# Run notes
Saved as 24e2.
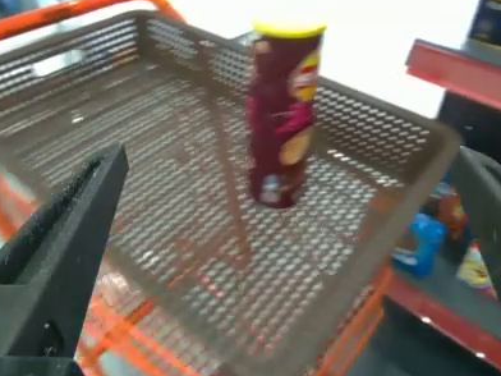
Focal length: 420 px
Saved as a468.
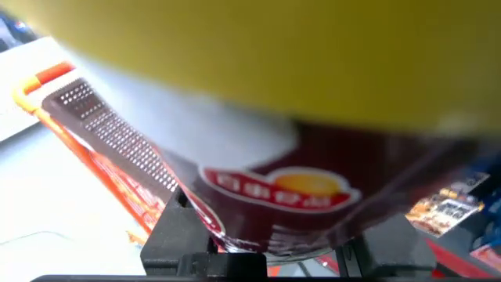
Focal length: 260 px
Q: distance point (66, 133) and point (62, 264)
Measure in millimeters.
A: 994 mm.
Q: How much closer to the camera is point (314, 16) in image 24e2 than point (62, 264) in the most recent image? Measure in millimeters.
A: 799 mm.
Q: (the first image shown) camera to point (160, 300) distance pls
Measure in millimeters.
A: 355 mm.
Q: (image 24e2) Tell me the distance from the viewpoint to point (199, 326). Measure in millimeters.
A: 335 mm.
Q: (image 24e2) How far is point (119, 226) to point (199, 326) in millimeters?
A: 172 mm.
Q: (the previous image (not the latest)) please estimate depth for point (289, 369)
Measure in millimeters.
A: 292 mm.
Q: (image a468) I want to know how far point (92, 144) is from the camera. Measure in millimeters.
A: 476 mm.
